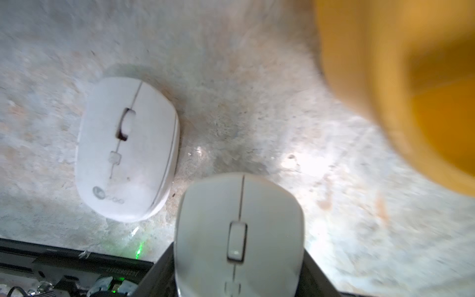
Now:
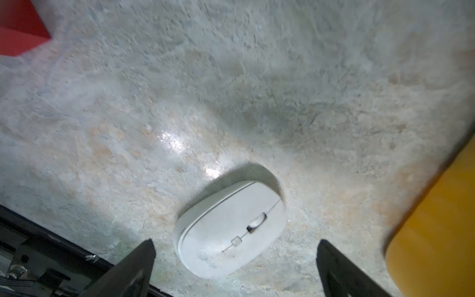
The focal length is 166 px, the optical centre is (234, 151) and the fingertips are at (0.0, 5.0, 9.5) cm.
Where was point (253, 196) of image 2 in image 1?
[103, 96]
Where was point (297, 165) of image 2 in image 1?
[147, 31]
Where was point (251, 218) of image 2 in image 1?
[115, 123]
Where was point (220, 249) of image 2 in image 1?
[106, 176]
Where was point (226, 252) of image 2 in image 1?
[115, 177]
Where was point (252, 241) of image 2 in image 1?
[135, 149]
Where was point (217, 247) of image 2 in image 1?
[102, 176]
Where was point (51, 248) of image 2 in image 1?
[54, 258]
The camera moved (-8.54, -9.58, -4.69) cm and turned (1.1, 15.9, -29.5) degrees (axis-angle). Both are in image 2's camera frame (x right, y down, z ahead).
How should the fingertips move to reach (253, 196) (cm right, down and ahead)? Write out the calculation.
Match in image 1: (103, 96)
Lens distortion: small
With the camera's turn undone = (103, 96) rotated by (-1.1, -15.9, 29.5) degrees = (73, -2)
Disparity in y = -2 − 196 = -198 px
Pixels from centre = -2 − 151 = -153 px
Depth = (focal length × move down − pixels from centre × move ahead) ÷ disparity = (166 × (-9.58) − (-153) × (-4.69)) ÷ (-198) = (-1590.28 − 717.57) ÷ (-198) = -2307.85 ÷ (-198) = 11.7 cm
Right of the camera ≈ 1.4 cm
Down from the camera ≈ 3.0 cm
Offset = (right, down, depth) − fingertips = (1.4, 3.0, 11.7) − (0.0, 5.0, 9.5) = (1.4, -2.0, 2.2) cm
Would closing now pinch that exact spot? no
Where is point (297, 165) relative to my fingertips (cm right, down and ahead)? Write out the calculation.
Match in image 1: (147, 31)
Lens distortion: small
With the camera's turn undone = (147, 31) rotated by (-1.1, -15.9, 29.5) degrees = (168, -24)
Disparity in y = -24 − 165 = -189 px
Pixels from centre = -24 − 151 = -175 px
Depth = (focal length × move down − pixels from centre × move ahead) ÷ disparity = (166 × (-9.58) − (-175) × (-4.69)) ÷ (-189) = (-1590.28 − 820.75) ÷ (-189) = -2411.03 ÷ (-189) = 12.8 cm
Right of the camera = (x − centre x) × depth ÷ focal length = (297 − 234) × 12.8 ÷ 166 = 4.9 cm
Down from the camera = (y − centre y) × depth ÷ focal length = (165 − 151) × 12.8 ÷ 166 = 1.1 cm
Offset = (right, down, depth) − fingertips = (4.9, 1.1, 12.8) − (0.0, 5.0, 9.5) = (4.9, -3.9, 3.3) cm
Would closing now pinch that exact spot? no
